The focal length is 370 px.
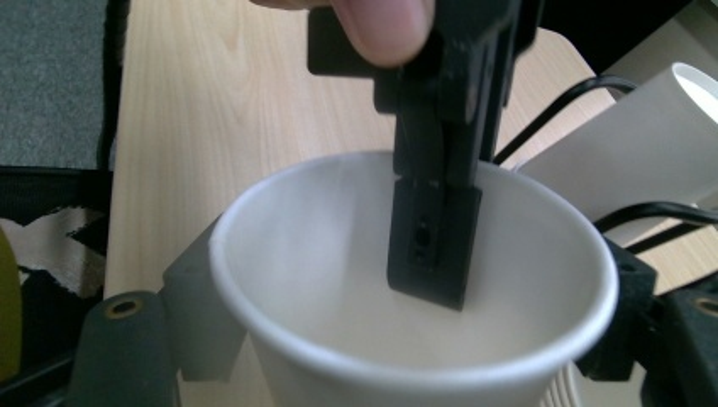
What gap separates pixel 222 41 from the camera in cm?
28.8

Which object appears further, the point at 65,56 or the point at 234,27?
the point at 65,56

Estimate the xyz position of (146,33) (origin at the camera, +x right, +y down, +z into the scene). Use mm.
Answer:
(-153, -122, 264)

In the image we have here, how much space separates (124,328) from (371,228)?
0.199 feet

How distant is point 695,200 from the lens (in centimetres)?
16.6

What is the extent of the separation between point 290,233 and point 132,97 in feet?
0.663

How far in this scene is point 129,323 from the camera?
0.194ft

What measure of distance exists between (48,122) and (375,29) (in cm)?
111.6

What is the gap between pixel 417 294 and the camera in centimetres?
9.3

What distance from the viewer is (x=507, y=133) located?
1.211 feet

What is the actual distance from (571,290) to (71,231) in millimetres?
293

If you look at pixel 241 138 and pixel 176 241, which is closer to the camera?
pixel 176 241

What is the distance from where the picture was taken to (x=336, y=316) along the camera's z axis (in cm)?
10.1

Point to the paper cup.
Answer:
[410, 328]

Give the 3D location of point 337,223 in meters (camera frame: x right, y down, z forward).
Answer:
(-0.005, 0.005, 0.099)

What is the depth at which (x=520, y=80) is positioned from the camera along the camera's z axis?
44.4 centimetres

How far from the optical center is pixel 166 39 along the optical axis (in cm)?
26.8

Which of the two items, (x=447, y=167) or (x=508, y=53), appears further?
(x=508, y=53)
